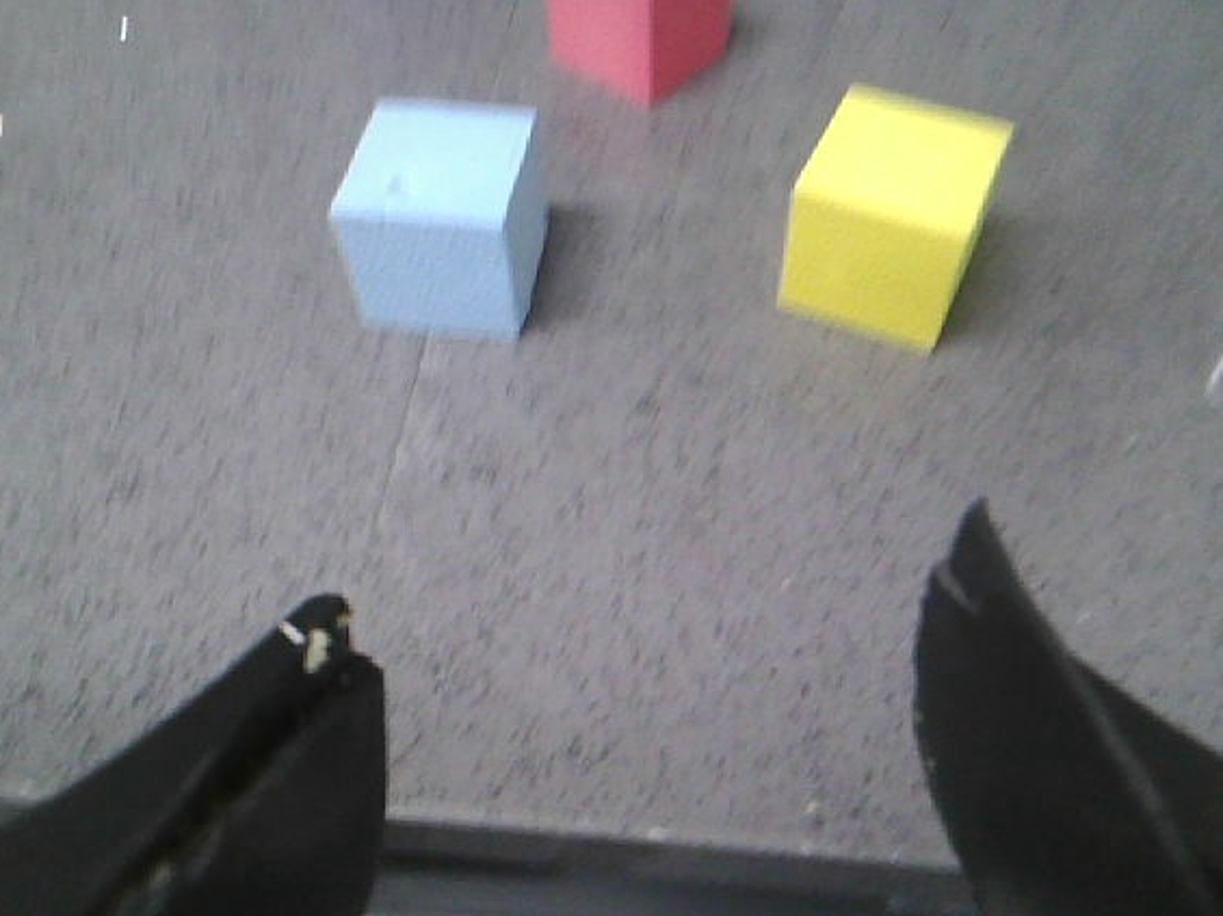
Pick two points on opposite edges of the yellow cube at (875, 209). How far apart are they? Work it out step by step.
Real size ≈ 6.2 cm
Endpoints: (795, 183), (976, 242)
Apparent size = √((976 - 795)² + (242 - 183)²) = 190 px
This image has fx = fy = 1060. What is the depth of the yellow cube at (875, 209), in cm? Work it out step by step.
Depth = focal length · real size / apparent size = 1060 · 6.2 / 190 = 34.6 cm
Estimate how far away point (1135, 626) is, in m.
0.319
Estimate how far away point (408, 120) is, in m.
0.388
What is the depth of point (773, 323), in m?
0.399
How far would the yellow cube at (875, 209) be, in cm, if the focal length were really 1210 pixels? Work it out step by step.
Depth = focal length · real size / apparent size = 1210 · 6.2 / 190 = 39.5 cm
